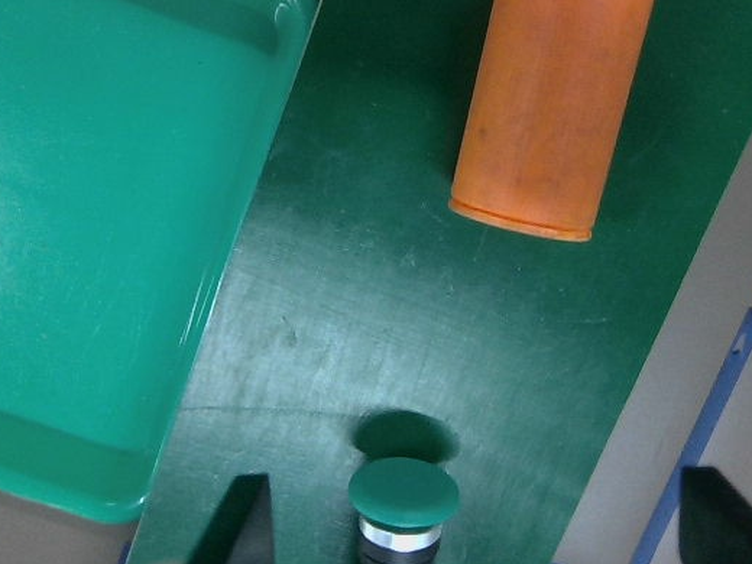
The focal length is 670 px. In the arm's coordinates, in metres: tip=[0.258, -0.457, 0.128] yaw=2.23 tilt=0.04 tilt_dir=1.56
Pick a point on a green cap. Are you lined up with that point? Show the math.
Green cap: pixel (405, 495)
Where the gripper would land: (448, 381)
Offset right in the image ≈ -0.016 m
Offset up in the image ≈ -0.036 m
Image right, in the arm's axes = (cos(yaw), sin(yaw)) = (cos(2.23), sin(2.23)) = (-0.612, 0.790)
Image up, in the arm's axes = (-sin(yaw), cos(yaw)) = (-0.790, -0.612)
Move = offset right × image right + offset up × image up = -0.016 × (-0.612, 0.790) + (-0.036) × (-0.790, -0.612) = (0.038, 0.009) m
Goal = tip + move = (0.258, -0.457) + (0.038, 0.009) = (0.296, -0.448) m
Distance to move = √(0.038² + 0.009²) = 0.039 m
Lined up (within 0.02 m)? 0.039 ≥ 0.02, so no
